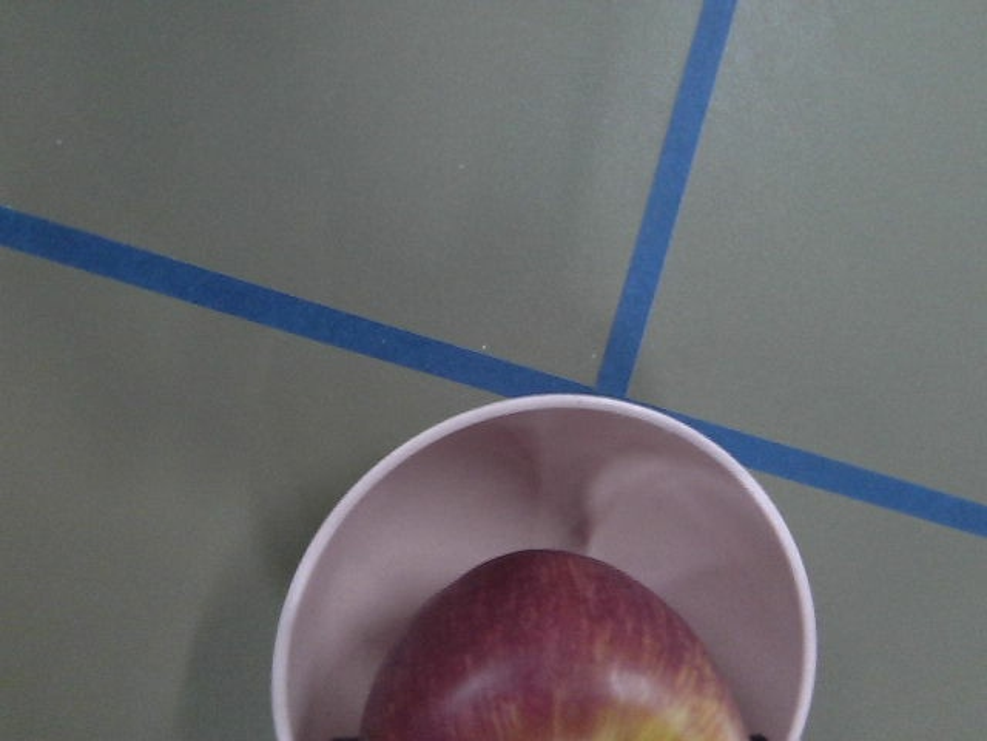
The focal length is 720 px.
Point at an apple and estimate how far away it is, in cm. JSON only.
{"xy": [543, 647], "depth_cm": 13.5}
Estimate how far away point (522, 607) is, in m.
0.142
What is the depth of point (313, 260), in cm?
19.9
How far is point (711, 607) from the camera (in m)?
0.184
